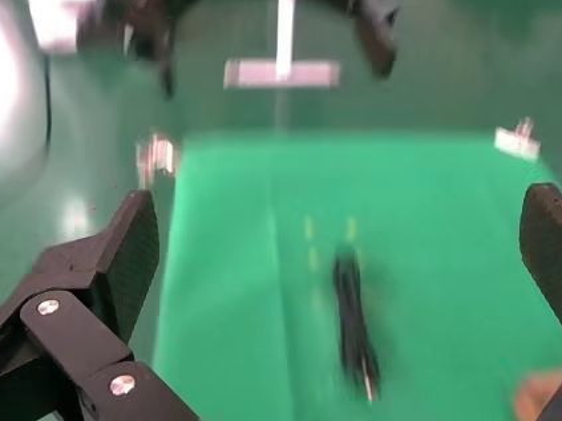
How far back from the lens is the surface at <4, 348>?
(A) 48 millimeters
(B) 100 millimeters
=> (B)
Length of the straight line joining the surface at <0, 326> and the surface at <4, 348>, in millimetres? A rough figure will do.
=> 4 millimeters
Which one is deeper in the image, the surface at <88, 290> or the surface at <106, 385>?
(A) the surface at <88, 290>
(B) the surface at <106, 385>
=> (A)
Work out how far the surface at <126, 377> is from the camera's viewpoint.
(A) 86 millimeters
(B) 58 millimeters
=> (A)
what depth is the surface at <174, 405> at
(A) 80 millimeters
(B) 43 millimeters
=> (A)
What distance is the surface at <0, 326> from the camera at?
(A) 100 millimeters
(B) 58 millimeters
=> (A)
